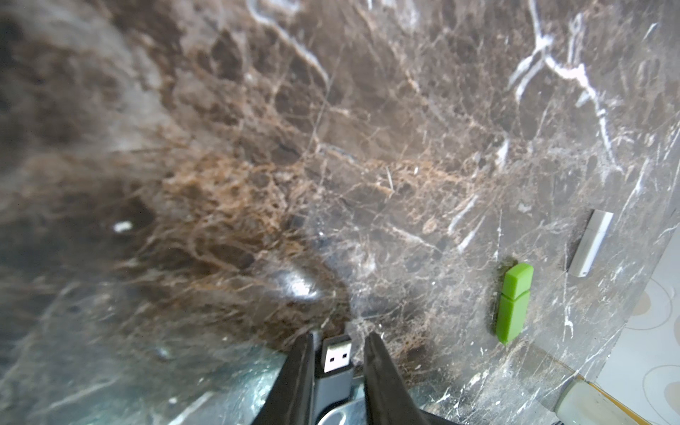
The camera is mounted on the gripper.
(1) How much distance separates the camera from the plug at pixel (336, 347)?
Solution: Depth: 10.1 cm.
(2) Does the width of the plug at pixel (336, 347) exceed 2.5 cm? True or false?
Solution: false
